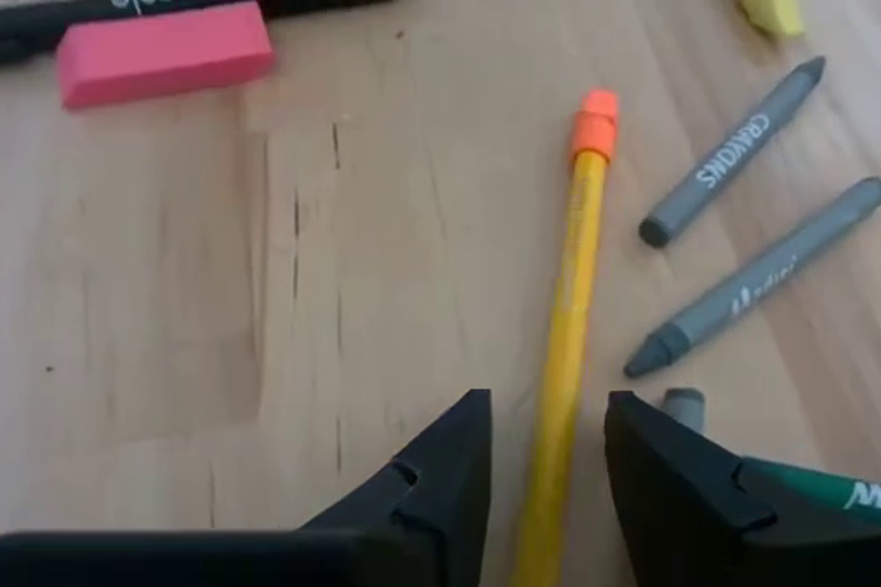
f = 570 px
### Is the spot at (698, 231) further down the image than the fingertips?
no

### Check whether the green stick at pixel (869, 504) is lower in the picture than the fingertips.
yes

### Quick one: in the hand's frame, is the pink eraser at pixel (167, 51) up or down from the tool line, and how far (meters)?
0.068 up

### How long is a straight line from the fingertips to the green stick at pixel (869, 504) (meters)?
0.062

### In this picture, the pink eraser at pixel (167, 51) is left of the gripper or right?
left

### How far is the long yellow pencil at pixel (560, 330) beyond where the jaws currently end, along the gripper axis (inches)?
0.5

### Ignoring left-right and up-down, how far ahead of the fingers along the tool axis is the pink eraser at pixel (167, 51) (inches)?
2.1

